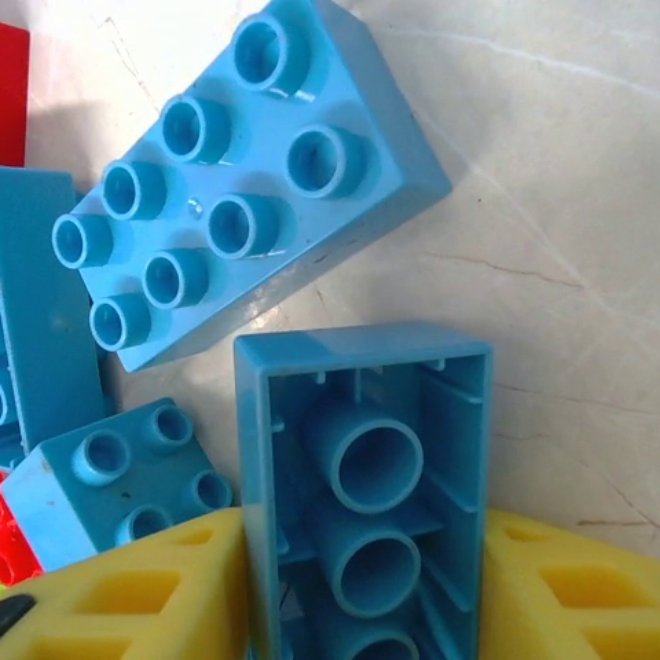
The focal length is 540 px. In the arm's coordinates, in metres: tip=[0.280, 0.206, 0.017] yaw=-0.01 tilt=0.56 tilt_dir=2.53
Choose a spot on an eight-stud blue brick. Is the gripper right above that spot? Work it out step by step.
Eight-stud blue brick: pixel (233, 179)
Where the gripper would land: (358, 535)
Error right in the image ~ -0.014 m
Error up in the image ~ 0.060 m
Image right, in the arm's axes = (cos(yaw), sin(yaw)) = (cos(-0.01), sin(-0.01)) = (1.000, -0.010)
Image up, in the arm's axes = (-sin(yaw), cos(yaw)) = (0.010, 1.000)
Move = error right * image right + error up * image up = -0.014 * (1.000, -0.010) + 0.060 * (0.010, 1.000) = (-0.013, 0.060) m
Target = tip + move = (0.280, 0.206) + (-0.013, 0.060) = (0.267, 0.266) m
Distance to move = sqrt((-0.013)**2 + 0.060**2) = 0.061 m
Lined up (within 0.02 m)? 0.061 >= 0.02, so no
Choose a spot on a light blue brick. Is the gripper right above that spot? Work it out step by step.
Light blue brick: pixel (362, 454)
Where the gripper would land: (358, 535)
Error right in the image ~ 0.005 m
Error up in the image ~ 0.019 m
Image right, in the arm's axes = (cos(yaw), sin(yaw)) = (cos(-0.01), sin(-0.01)) = (1.000, -0.010)
Image up, in the arm's axes = (-sin(yaw), cos(yaw)) = (0.010, 1.000)
Move = error right * image right + error up * image up = 0.005 * (1.000, -0.010) + 0.019 * (0.010, 1.000) = (0.005, 0.019) m
Target = tip + move = (0.280, 0.206) + (0.005, 0.019) = (0.285, 0.225) m
Distance to move = sqrt(0.005**2 + 0.019**2) = 0.01965 m
Lined up (within 0.02 m)? 0.01965 < 0.02, so yes
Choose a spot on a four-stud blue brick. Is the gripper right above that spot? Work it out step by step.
Four-stud blue brick: pixel (123, 475)
Where the gripper would land: (358, 535)
Error right in the image ~ -0.042 m
Error up in the image ~ 0.009 m
Image right, in the arm's axes = (cos(yaw), sin(yaw)) = (cos(-0.01), sin(-0.01)) = (1.000, -0.010)
Image up, in the arm's axes = (-sin(yaw), cos(yaw)) = (0.010, 1.000)
Move = error right * image right + error up * image up = -0.042 * (1.000, -0.010) + 0.009 * (0.010, 1.000) = (-0.042, 0.009) m
Target = tip + move = (0.280, 0.206) + (-0.042, 0.009) = (0.238, 0.215) m
Distance to move = sqrt((-0.042)**2 + 0.009**2) = 0.043 m
Lined up (within 0.02 m)? 0.043 >= 0.02, so no
